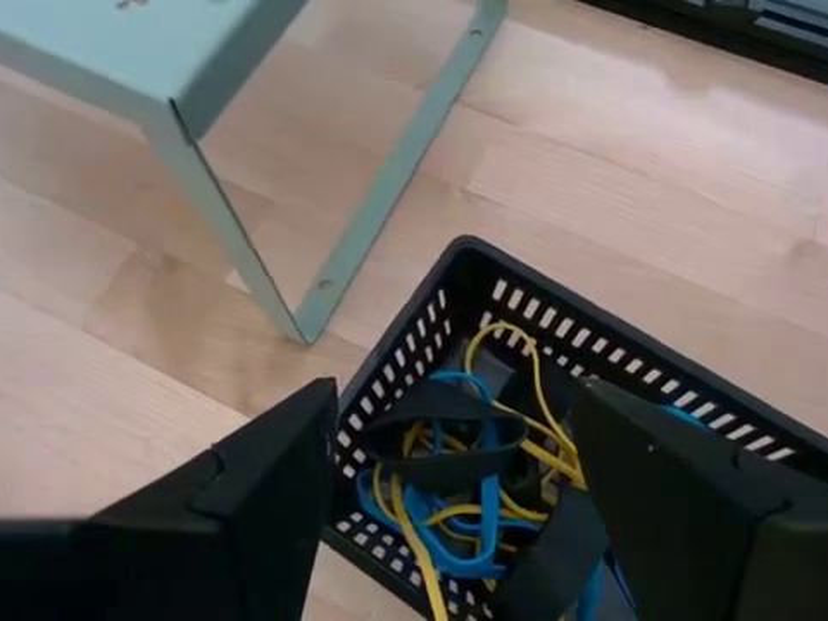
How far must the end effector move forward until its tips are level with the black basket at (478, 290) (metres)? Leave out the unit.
0.109

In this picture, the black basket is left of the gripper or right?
right

